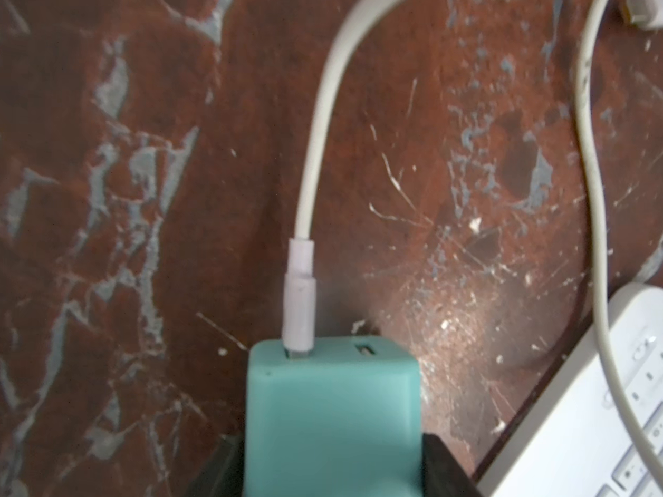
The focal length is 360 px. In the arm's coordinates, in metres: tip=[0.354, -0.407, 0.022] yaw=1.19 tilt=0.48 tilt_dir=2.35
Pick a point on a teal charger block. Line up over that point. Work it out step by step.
Teal charger block: at (333, 440)
Spot straight below the gripper: (330, 453)
Gap right in the image: about -0.003 m
Gap up in the image: about 0.013 m
Image right, in the arm's axes = (cos(yaw), sin(yaw)) = (cos(1.19), sin(1.19)) = (0.372, 0.928)
Image up, in the arm's axes = (-sin(yaw), cos(yaw)) = (-0.928, 0.372)
Move = gap right * image right + gap up * image up = -0.003 * (0.372, 0.928) + 0.013 * (-0.928, 0.372) = (-0.013, 0.002) m
Goal = tip + move = (0.354, -0.407) + (-0.013, 0.002) = (0.341, -0.405) m
Length of the move = sqrt((-0.013)^2 + 0.002^2) = 0.013 m
Lined up to begin with (within 0.02 m)? 0.013 < 0.02, so yes
